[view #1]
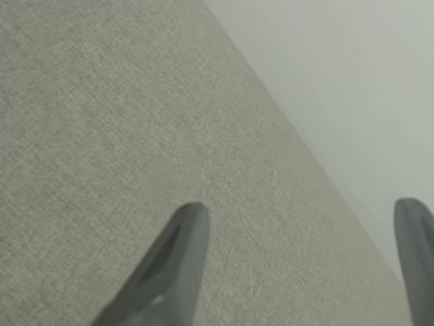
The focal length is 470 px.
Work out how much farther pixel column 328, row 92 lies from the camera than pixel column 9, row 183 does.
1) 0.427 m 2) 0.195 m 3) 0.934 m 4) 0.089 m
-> 1
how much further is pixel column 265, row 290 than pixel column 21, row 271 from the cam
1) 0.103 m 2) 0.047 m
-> 1
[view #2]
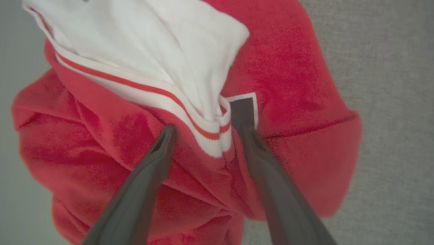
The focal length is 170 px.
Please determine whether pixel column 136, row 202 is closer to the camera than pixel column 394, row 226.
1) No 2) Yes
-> 2
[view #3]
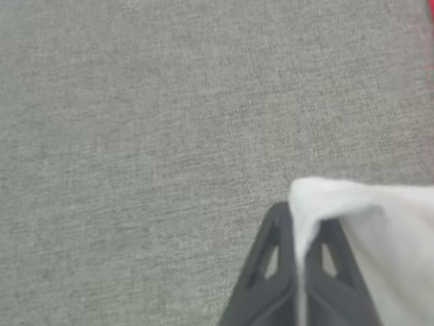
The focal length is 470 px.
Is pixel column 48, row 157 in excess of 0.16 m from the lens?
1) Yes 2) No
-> 1
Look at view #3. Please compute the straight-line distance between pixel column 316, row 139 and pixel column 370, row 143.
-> 0.020 m
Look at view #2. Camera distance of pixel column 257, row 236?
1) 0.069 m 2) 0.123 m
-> 2
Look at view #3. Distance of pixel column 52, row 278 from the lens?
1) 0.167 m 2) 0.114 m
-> 1
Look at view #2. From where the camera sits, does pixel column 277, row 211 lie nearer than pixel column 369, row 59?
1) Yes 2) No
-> 1
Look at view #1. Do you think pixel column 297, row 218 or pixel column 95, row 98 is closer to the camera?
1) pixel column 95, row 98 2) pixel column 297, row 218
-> 1
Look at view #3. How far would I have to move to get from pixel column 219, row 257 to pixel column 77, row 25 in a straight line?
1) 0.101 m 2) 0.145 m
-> 2
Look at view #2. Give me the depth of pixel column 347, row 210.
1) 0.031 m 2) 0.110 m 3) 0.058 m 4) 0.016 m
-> 2
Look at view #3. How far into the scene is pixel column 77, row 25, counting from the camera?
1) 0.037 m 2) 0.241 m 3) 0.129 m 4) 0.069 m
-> 2
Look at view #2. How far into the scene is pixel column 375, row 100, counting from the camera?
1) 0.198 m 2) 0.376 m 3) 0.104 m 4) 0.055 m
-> 3
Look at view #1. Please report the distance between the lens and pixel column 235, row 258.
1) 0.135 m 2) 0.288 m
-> 2
